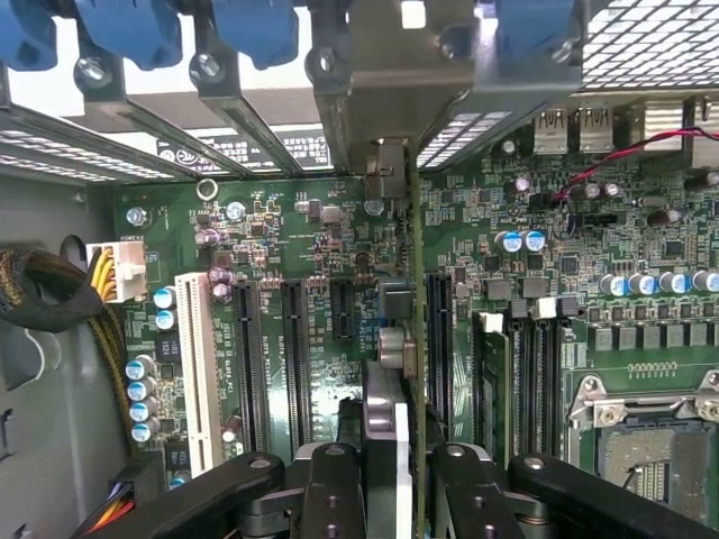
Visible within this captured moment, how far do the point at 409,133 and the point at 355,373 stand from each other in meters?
0.116

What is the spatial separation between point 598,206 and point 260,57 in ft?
0.547

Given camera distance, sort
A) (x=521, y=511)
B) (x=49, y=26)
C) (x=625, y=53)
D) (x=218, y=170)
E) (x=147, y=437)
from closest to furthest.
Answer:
(x=49, y=26) < (x=521, y=511) < (x=625, y=53) < (x=218, y=170) < (x=147, y=437)

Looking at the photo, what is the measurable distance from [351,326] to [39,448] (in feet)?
0.390

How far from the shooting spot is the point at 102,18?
6.3 centimetres

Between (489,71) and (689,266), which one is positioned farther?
(689,266)

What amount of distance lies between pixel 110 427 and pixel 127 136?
13.8 cm

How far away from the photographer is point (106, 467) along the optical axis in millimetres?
183

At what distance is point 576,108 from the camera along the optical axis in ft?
0.540

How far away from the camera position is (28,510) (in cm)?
14.3

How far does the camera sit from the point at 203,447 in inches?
7.22

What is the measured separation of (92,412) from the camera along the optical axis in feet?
0.581

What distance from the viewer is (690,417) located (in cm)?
19.8

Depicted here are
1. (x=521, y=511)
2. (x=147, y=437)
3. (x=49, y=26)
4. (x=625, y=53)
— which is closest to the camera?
(x=49, y=26)

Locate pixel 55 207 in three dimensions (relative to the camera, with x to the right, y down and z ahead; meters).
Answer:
(-0.111, -0.025, 0.160)

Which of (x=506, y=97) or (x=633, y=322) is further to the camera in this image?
(x=633, y=322)

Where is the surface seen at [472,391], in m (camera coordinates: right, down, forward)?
(0.050, 0.051, 0.195)

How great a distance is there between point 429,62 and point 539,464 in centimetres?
8.8

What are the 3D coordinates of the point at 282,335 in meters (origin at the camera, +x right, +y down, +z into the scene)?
(-0.033, 0.026, 0.192)

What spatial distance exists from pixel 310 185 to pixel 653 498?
209mm

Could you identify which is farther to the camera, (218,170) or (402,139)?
(218,170)

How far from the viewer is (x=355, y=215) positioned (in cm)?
18.8

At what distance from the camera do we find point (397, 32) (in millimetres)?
76
